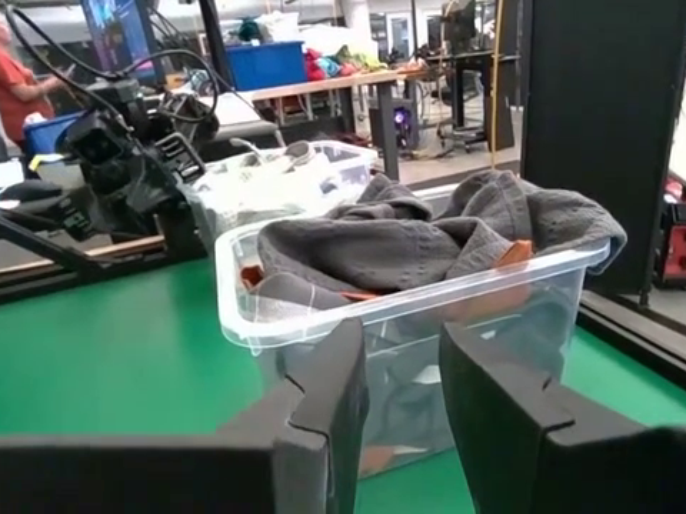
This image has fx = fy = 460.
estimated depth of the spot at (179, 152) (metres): 0.565
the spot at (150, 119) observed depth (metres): 0.628
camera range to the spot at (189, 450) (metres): 0.034
